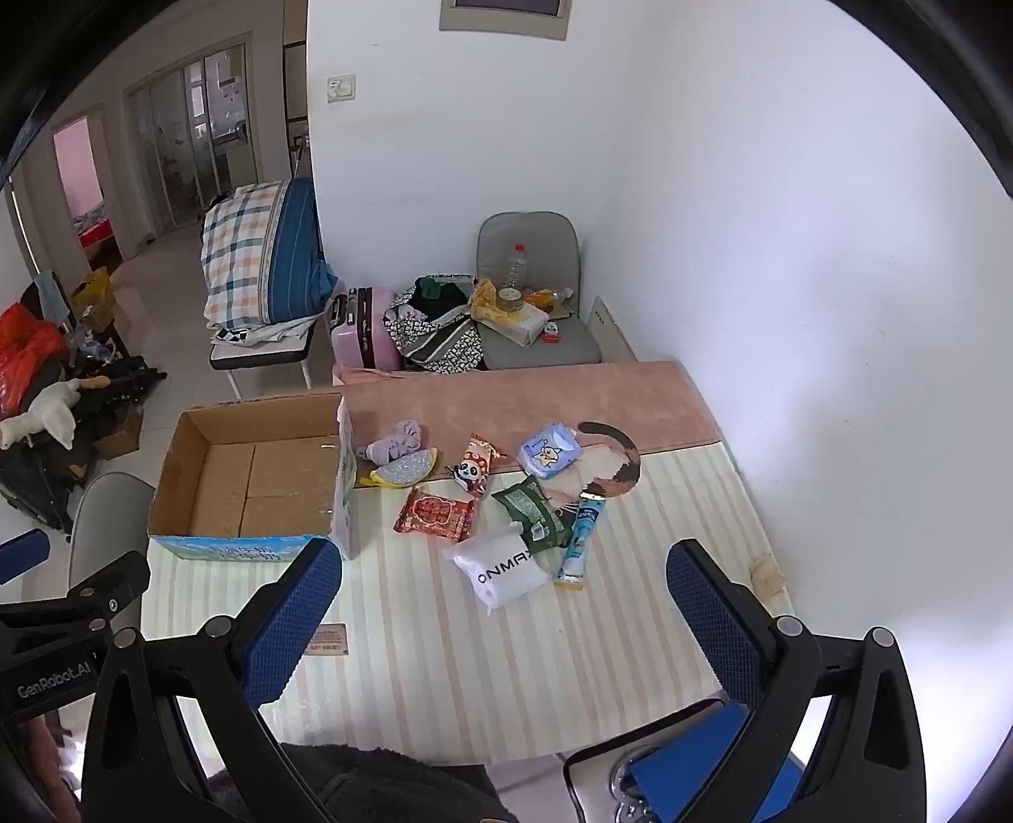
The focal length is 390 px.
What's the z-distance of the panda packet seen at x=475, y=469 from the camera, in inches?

25.4 in.

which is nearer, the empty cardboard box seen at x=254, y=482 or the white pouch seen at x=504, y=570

The white pouch.

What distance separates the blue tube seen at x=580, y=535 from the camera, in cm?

60.2 cm.

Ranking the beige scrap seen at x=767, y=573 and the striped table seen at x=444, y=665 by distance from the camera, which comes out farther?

The beige scrap.

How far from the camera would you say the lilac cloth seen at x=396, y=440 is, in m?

0.656 m.

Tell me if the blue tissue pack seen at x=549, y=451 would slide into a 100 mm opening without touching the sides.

Yes.

